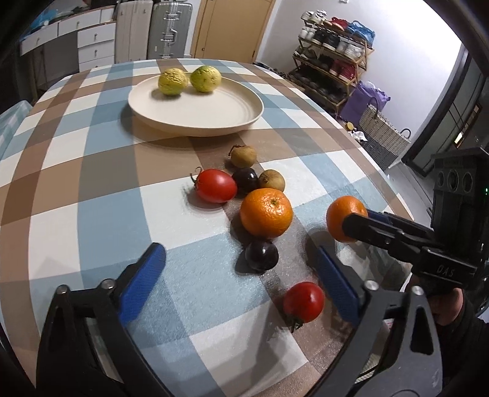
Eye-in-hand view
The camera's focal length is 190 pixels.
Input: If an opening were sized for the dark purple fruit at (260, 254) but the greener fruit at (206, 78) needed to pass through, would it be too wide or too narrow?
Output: Too narrow.
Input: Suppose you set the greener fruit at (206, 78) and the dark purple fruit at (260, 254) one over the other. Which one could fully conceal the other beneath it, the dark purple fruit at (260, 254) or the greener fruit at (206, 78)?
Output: The greener fruit.
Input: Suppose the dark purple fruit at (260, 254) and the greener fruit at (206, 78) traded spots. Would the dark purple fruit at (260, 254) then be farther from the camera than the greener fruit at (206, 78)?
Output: Yes.
